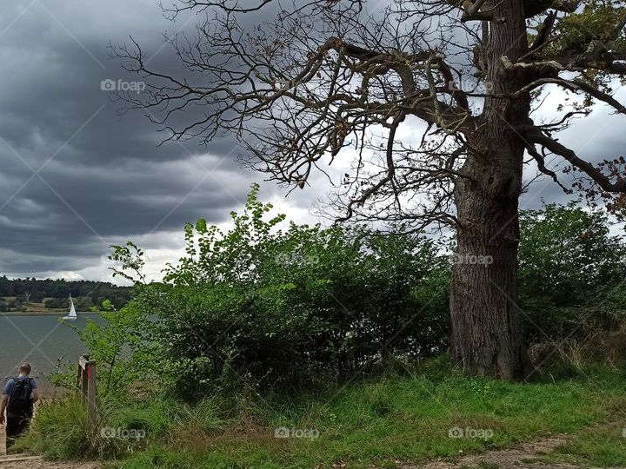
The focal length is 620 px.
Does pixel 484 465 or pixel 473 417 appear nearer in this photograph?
pixel 484 465

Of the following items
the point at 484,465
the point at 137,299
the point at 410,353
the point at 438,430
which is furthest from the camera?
the point at 410,353

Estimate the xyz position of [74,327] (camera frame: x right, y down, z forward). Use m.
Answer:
(-4.78, 1.87, 12.22)

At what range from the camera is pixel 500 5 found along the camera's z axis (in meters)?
12.9

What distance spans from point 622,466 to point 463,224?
18.7 feet

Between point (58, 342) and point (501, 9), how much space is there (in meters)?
46.6

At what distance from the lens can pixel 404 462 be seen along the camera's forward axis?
7.56 metres

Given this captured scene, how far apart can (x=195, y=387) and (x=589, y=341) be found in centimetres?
787

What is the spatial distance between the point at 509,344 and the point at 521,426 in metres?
3.38

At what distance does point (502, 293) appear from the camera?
12180mm

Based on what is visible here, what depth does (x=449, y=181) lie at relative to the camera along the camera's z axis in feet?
40.6

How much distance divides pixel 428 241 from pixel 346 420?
582 cm

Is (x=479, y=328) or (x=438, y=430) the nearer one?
(x=438, y=430)

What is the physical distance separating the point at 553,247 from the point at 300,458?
30.1ft

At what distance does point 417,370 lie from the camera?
12180 mm

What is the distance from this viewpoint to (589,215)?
48.0 feet

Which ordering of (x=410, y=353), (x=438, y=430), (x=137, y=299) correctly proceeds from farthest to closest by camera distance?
1. (x=410, y=353)
2. (x=137, y=299)
3. (x=438, y=430)

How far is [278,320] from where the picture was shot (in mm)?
11061

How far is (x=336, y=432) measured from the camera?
28.8 feet

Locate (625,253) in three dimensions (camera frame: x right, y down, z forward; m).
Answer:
(6.70, 0.40, 13.74)

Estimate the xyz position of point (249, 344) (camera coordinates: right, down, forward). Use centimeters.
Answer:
(-112, 192, 1085)

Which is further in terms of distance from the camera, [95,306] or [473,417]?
[95,306]

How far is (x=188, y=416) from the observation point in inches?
373
